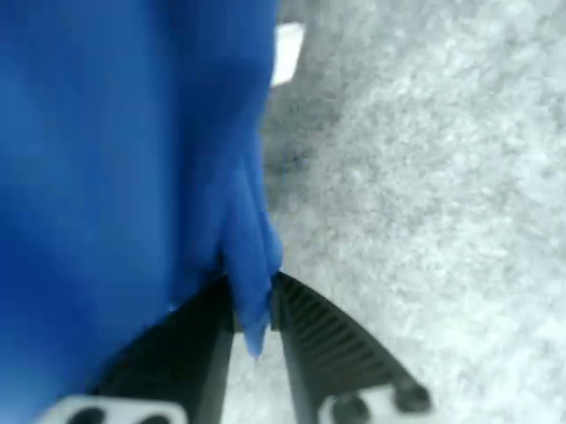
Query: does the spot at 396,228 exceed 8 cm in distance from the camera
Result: yes
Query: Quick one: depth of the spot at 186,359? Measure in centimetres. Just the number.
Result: 9.1
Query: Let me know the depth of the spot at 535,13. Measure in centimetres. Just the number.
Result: 11.9
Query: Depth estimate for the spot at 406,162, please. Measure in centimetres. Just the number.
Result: 13.8
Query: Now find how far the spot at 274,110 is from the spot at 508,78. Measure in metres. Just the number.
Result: 0.075
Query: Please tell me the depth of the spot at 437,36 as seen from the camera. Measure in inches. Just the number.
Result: 4.8
